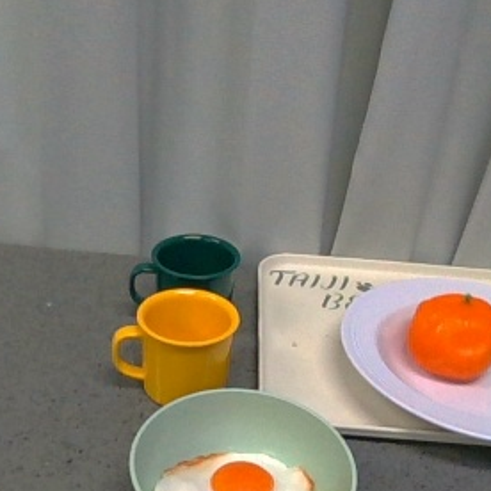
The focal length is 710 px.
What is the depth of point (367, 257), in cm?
73.9
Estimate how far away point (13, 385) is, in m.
0.564
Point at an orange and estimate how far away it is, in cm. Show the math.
Position in the image: (458, 328)
Edges: (454, 294), (454, 379)
Size in pixels = 379 - 294 = 85 px
Actual size ≈ 7.1 cm
Distance = focal length * actual size / size in pixels = 710 * 7.1 / 85 = 59.3 cm
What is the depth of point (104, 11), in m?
0.621
